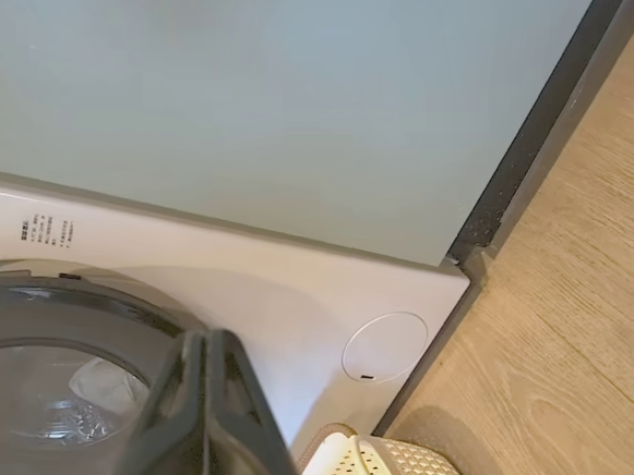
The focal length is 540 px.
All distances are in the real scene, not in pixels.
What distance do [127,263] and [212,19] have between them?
23.7 centimetres

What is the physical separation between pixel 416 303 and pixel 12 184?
460 mm

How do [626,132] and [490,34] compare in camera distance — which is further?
[626,132]

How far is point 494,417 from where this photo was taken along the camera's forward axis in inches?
25.01

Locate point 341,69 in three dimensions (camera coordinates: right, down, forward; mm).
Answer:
(19, -147, 494)

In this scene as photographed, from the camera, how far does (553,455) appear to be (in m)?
0.566

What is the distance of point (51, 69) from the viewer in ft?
1.331

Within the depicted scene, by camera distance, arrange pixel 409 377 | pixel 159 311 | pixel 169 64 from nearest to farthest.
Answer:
pixel 169 64, pixel 159 311, pixel 409 377

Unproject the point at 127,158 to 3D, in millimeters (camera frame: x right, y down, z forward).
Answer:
(-168, -71, 461)

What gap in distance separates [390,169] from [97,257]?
0.989ft

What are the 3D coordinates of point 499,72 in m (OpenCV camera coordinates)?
(0.166, -0.153, 0.551)

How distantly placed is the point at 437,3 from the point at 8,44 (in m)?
0.358

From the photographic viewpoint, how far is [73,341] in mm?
496

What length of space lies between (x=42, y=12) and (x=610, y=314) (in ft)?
1.861

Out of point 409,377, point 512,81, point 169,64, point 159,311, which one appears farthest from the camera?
point 409,377

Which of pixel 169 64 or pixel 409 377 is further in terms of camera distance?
pixel 409 377

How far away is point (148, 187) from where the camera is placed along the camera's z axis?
48.0cm

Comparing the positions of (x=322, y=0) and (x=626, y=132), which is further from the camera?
(x=626, y=132)

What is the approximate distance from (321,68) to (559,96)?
10.56 inches

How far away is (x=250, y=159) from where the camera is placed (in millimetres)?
503

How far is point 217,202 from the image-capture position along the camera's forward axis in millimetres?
512

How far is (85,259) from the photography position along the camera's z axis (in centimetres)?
49.0

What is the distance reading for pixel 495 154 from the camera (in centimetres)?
59.5
